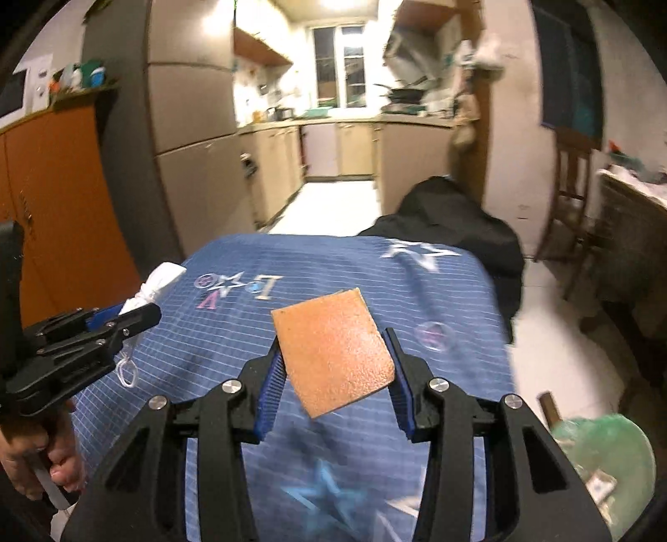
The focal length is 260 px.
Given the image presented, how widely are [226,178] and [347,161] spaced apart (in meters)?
2.089

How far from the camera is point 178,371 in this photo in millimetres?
261

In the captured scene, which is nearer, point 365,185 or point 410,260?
point 410,260

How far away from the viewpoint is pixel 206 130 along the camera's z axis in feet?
2.806

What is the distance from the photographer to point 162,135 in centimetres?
63.8

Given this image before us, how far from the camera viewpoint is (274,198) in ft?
6.290

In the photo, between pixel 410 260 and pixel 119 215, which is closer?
pixel 410 260

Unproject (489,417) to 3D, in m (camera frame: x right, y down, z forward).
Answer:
(0.048, 0.045, 0.059)

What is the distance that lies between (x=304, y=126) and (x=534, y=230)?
8.477 feet

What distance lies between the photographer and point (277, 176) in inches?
76.66

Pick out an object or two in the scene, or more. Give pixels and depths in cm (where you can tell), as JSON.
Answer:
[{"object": "orange sponge", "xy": [334, 351], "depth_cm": 9.5}, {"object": "green bin bag", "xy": [606, 451]}]

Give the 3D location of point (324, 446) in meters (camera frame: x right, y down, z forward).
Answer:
(-0.009, 0.157, 0.192)

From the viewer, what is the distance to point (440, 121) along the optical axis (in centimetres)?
124.9

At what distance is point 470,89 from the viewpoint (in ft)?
3.231

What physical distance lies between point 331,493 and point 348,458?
0.124 ft

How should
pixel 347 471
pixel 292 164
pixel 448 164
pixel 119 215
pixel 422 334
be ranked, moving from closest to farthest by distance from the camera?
1. pixel 347 471
2. pixel 422 334
3. pixel 119 215
4. pixel 448 164
5. pixel 292 164

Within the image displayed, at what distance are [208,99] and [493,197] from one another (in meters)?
1.514

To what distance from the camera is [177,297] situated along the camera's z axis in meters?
0.389
